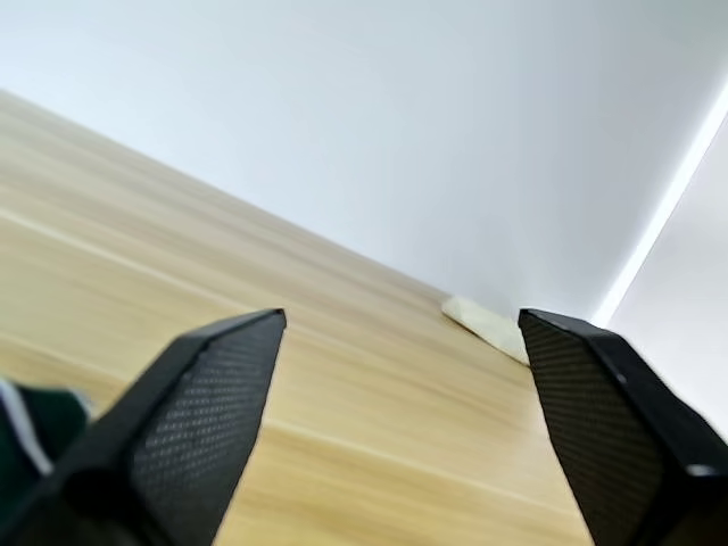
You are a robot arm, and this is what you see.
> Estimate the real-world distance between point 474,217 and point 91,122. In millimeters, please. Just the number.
612
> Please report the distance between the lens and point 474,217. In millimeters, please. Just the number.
625
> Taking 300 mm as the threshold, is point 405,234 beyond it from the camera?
Yes.
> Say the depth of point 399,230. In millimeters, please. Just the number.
616
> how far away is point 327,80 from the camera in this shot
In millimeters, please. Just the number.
515
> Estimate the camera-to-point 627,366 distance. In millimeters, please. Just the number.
62
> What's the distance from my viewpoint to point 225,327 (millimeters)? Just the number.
73
